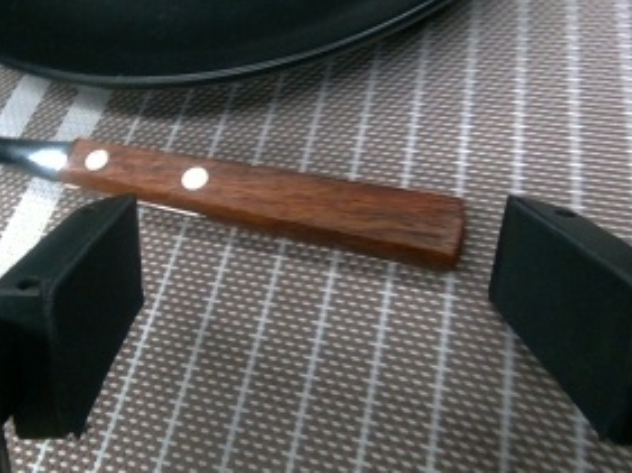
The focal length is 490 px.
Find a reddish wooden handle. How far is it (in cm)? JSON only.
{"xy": [393, 223], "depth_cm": 10.3}
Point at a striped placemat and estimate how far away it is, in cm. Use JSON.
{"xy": [317, 359], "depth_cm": 10.2}
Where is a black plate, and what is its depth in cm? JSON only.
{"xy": [151, 10], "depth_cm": 14.8}
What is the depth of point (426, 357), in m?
0.099
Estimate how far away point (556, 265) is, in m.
0.073
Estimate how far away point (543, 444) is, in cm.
8.9
